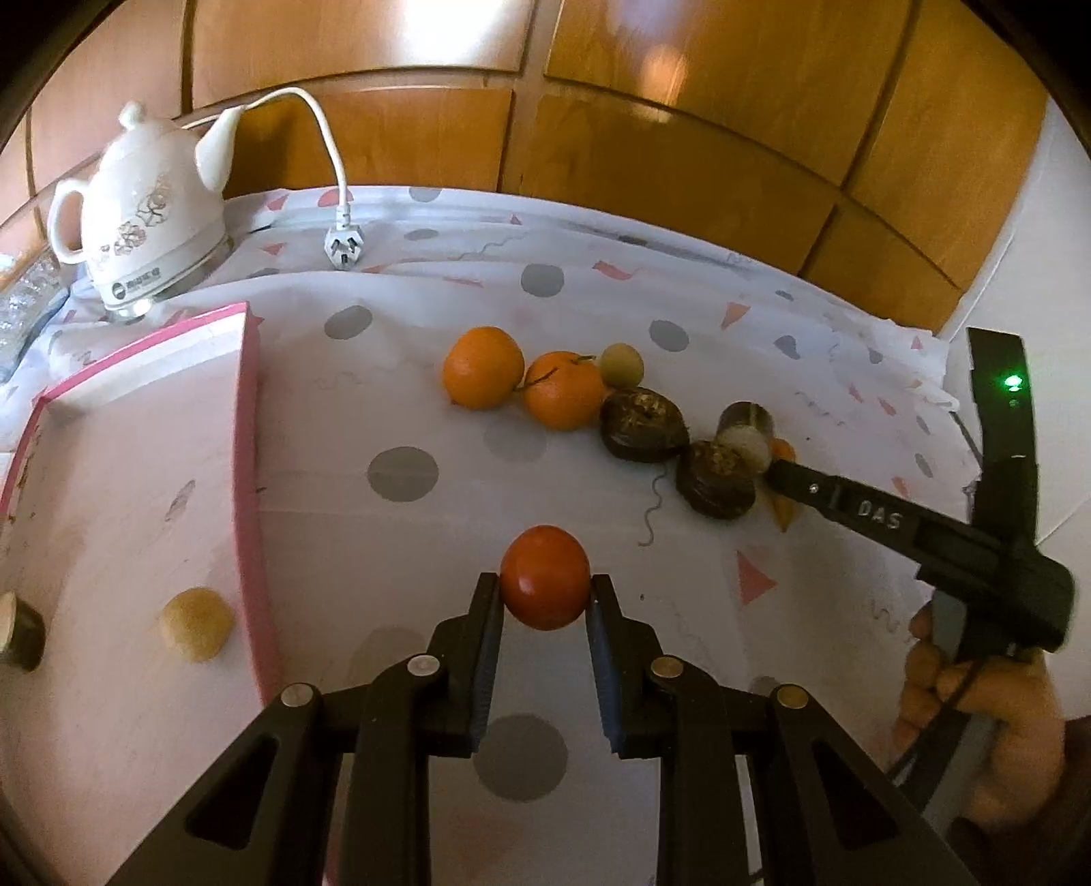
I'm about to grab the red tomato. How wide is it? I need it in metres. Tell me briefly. 0.025 m or so.
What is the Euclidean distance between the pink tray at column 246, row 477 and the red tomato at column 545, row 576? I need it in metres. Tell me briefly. About 0.119 m.
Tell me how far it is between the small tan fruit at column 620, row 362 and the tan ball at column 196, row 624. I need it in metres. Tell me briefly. Roughly 0.231 m.
